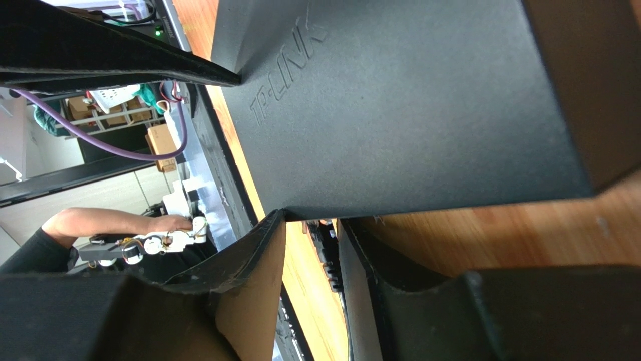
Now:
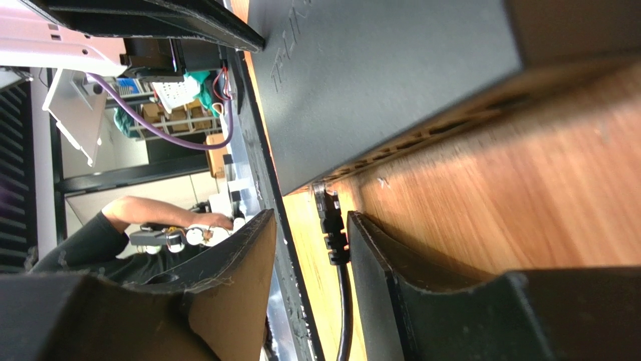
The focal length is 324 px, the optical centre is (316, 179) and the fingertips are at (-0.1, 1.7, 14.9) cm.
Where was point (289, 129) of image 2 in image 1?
[278, 165]
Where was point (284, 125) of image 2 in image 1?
[270, 160]
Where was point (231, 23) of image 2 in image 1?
[208, 70]
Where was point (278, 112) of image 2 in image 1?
[262, 146]
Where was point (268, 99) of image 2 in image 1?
[248, 133]
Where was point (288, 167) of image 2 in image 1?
[277, 200]
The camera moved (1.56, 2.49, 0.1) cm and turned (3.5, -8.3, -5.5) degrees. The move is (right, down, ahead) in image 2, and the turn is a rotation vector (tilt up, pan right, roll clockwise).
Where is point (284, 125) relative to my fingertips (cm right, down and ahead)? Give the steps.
Match in image 1: (270, 160)
Lens distortion: small
Without the rotation = (270, 160) rotated by (-3.5, 8.3, 5.5) degrees = (318, 178)
Shift in y = 178 - 125 = 53 px
Pixels from centre = 178 - 179 = -1 px
Depth = (focal length * move down - pixels from centre * move ahead) / shift = (324 * 2.49 - (-1) * 0.1) / 53 = (806.76 - (-0.1)) / 53 = 806.86 / 53 = 15.2 cm
Right of the camera = (x - centre x) * depth / focal length = (284 - 316) * 15.2 / 324 = -1.5 cm
Down from the camera = (y - centre y) * depth / focal length = (125 - 179) * 15.2 / 324 = -2.5 cm
Offset = (right, down, depth) - fingertips = (-1.5, -2.5, 15.2) - (-0.1, 1.7, 14.9) = (-1.4, -4.2, 0.3) cm
If I closed now, would that point be between the fingertips? no
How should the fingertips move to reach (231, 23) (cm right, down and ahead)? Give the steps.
Match in image 1: (208, 70)
Lens distortion: small
Without the rotation = (208, 70) rotated by (-3.5, 8.3, 5.5) degrees = (269, 88)
Shift in y = 88 - 23 = 65 px
Pixels from centre = 88 - 179 = -91 px
Depth = (focal length * move down - pixels from centre * move ahead) / shift = (324 * 2.49 - (-91) * 0.1) / 65 = (806.76 - (-9.1)) / 65 = 815.86 / 65 = 12.6 cm
Right of the camera = (x - centre x) * depth / focal length = (231 - 316) * 12.6 / 324 = -3.3 cm
Down from the camera = (y - centre y) * depth / focal length = (23 - 179) * 12.6 / 324 = -6.1 cm
Offset = (right, down, depth) - fingertips = (-3.3, -6.1, 12.6) - (-0.1, 1.7, 14.9) = (-3.2, -7.8, -2.3) cm
If I closed now, would that point be between the fingertips? no
